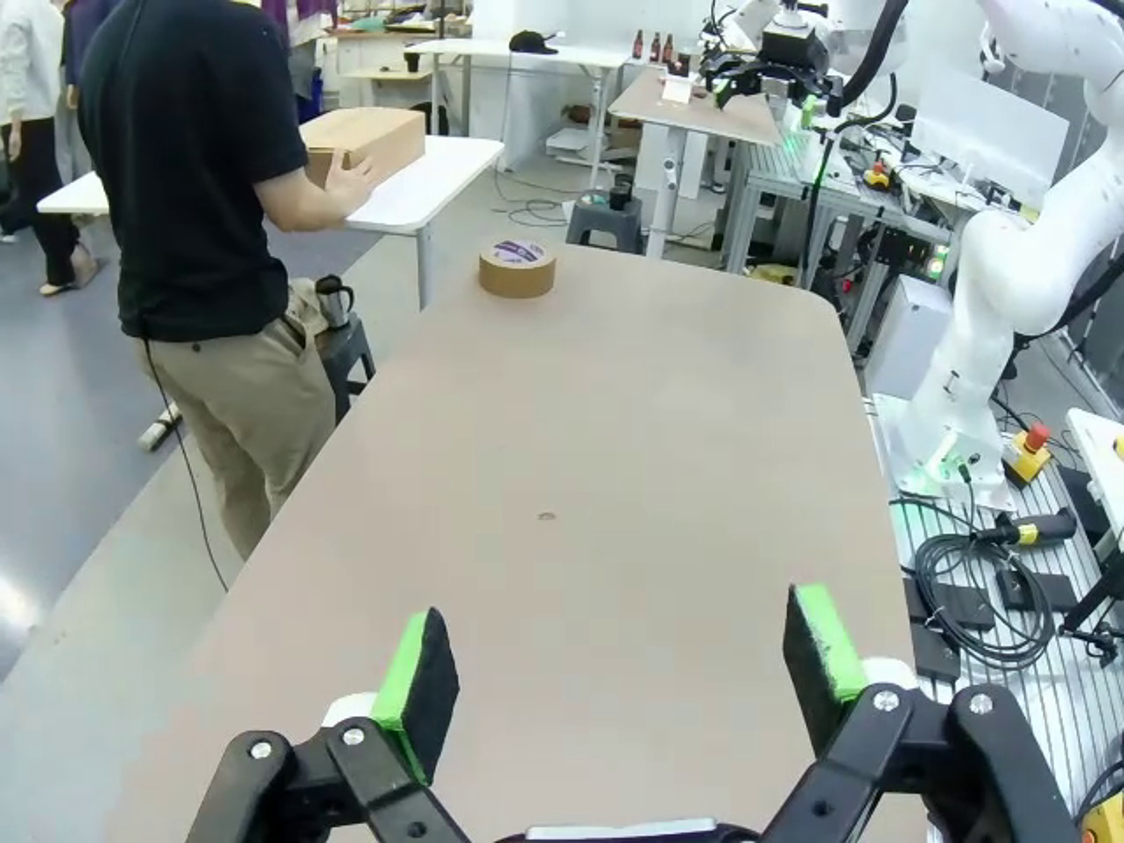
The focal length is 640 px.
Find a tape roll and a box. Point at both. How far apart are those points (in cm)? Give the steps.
Tape roll: pixel (517, 267), depth: about 85.8 cm
Box: pixel (389, 136), depth: about 119.1 cm
Difference across the image: about 48.2 cm
Depth difference = 119.1 - 85.8 = 33.3 cm
Distance = sqrt(difference across the image^2 + depth difference^2) = sqrt(48.2^2 + 33.3^2) = 58.6 cm
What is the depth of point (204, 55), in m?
0.591
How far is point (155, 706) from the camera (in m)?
1.151
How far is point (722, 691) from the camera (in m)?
0.461
